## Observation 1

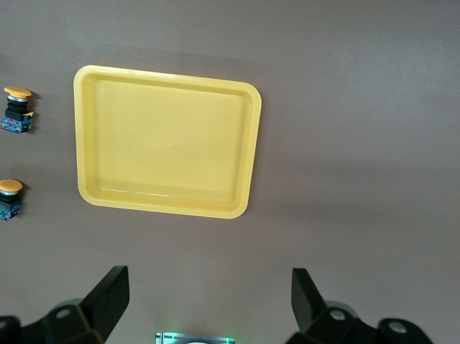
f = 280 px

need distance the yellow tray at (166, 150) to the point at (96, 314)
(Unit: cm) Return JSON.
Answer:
{"answer_cm": 45.0}
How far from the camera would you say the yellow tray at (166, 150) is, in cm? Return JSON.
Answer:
{"answer_cm": 54.6}
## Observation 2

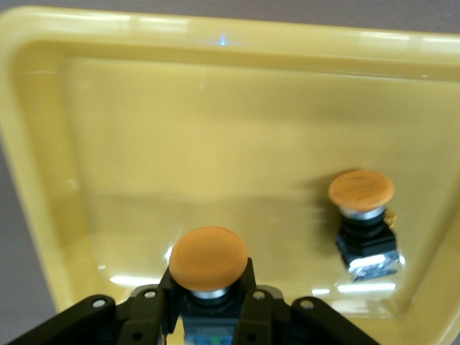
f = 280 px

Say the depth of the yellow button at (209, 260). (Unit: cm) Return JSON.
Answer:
{"answer_cm": 13.4}
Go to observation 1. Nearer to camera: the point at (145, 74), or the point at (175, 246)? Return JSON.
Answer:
{"answer": "point at (145, 74)"}
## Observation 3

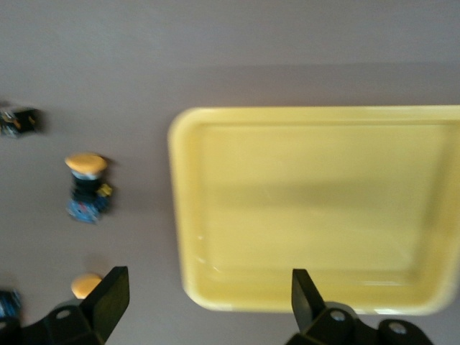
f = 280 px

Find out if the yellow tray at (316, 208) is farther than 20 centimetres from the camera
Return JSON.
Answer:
{"answer": true}
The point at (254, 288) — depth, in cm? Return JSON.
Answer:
{"answer_cm": 37.6}
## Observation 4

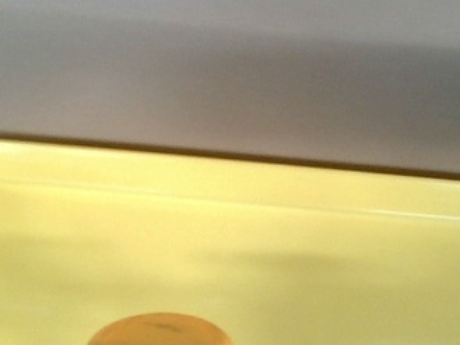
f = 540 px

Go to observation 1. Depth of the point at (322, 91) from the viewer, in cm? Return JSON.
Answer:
{"answer_cm": 51.6}
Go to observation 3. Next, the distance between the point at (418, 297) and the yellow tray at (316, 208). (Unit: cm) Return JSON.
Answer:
{"answer_cm": 18.3}
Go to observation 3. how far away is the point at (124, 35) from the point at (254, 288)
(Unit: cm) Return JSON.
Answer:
{"answer_cm": 34.2}
